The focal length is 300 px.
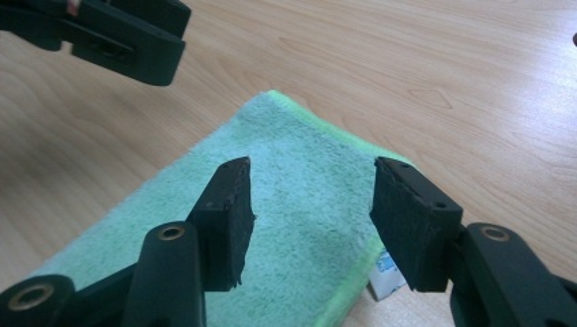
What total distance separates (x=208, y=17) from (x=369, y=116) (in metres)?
0.208

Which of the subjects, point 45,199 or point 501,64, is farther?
point 501,64

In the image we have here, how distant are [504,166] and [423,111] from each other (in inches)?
2.30

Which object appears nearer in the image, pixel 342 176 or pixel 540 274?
pixel 540 274

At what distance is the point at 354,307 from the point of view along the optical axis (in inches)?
5.18

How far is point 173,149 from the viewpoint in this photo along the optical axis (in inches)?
7.75

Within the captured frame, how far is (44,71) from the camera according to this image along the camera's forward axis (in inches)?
10.45

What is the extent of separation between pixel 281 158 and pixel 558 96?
0.194m

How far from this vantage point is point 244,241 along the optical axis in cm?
8.4

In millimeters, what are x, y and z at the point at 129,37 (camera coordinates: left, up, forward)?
(71, 57, 133)

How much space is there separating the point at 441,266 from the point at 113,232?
0.154m

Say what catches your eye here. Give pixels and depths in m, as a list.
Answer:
- towel (300, 177): 0.162 m
- white tag (388, 279): 0.130 m

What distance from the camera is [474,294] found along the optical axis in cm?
6.0

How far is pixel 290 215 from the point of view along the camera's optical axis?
0.494 ft

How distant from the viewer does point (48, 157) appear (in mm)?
201

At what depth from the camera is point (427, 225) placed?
0.067 meters

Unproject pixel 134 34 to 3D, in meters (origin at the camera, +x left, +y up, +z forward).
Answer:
(0.069, 0.058, 0.132)

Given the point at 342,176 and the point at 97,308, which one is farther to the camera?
the point at 342,176
